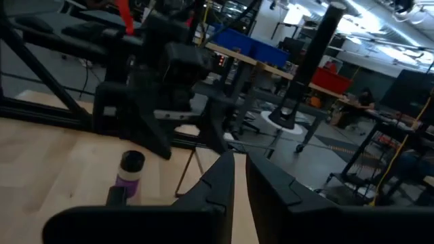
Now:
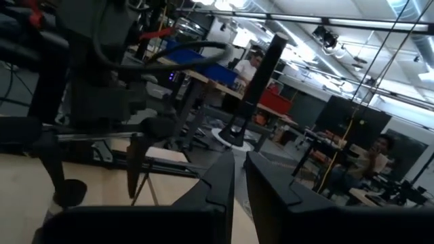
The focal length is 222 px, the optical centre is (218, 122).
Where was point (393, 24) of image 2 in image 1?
out of view
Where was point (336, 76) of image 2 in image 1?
[412, 46]
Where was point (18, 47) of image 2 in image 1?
[90, 45]
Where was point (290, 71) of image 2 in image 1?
[351, 46]
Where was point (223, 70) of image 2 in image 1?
[273, 50]
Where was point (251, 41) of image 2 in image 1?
[304, 17]
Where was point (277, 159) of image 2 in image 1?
[335, 144]
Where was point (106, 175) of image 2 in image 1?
hidden
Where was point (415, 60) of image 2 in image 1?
out of view
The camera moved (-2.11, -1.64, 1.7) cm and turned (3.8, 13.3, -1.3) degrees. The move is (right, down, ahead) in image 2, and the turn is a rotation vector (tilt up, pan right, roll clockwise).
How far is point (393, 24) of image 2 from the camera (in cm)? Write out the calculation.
Same point in image 1: out of view, so can't triangulate
Depth by eye ≈ 228.2 cm
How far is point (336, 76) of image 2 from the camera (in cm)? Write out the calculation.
Same point in image 1: (412, 46)
Lens distortion: small
With the camera's turn undone = (412, 46) rotated by (-3.8, -13.3, 1.3) degrees = (334, 75)
Parallax in x = 334 - 336 = -2 px, too small to triangulate
Depth by eye ≈ 468.6 cm
